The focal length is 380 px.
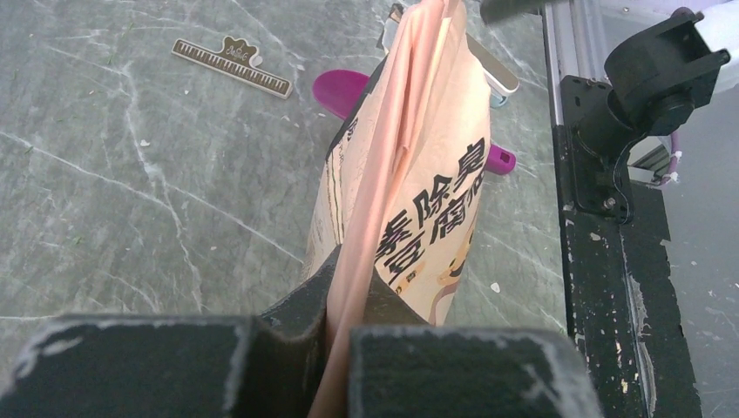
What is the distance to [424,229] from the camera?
6.58 inches

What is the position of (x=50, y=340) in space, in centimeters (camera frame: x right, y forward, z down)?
(-2.8, 3.3, 1.2)

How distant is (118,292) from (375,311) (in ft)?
1.082

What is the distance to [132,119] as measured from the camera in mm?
398

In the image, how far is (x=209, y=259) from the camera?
1.139 ft

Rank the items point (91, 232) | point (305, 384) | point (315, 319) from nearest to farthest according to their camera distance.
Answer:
point (305, 384), point (315, 319), point (91, 232)

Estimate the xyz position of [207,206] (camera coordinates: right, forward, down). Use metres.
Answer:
(-0.158, 0.368, -0.004)

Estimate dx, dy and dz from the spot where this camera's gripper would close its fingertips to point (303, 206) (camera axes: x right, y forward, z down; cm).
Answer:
(-5.9, 23.1, -2.2)

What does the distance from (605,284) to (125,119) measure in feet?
1.748

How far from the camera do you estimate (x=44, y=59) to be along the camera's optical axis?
41.6cm

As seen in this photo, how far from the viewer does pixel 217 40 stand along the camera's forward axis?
45.8 centimetres

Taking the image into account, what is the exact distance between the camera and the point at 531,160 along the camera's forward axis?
0.441 m

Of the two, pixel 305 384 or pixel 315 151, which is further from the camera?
pixel 315 151

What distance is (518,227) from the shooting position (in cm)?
40.1

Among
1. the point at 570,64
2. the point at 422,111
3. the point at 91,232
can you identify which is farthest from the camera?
the point at 570,64

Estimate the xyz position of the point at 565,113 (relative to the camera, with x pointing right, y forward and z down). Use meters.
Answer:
(0.247, 0.469, -0.123)

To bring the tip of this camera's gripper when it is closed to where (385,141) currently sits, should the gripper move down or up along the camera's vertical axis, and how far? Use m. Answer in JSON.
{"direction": "up", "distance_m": 0.035}

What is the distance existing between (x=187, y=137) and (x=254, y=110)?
0.076m

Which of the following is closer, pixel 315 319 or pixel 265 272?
pixel 315 319

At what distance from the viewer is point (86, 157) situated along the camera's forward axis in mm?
374

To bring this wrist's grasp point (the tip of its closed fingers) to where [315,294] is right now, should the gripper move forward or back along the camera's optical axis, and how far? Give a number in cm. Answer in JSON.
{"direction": "back", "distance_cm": 5.4}

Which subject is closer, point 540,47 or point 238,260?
point 238,260

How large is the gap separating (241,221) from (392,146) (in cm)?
30.1

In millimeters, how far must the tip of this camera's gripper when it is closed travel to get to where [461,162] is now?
62

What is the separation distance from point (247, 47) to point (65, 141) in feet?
0.698

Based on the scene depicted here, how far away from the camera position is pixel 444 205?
0.168 m

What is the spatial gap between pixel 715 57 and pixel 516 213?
0.681 feet
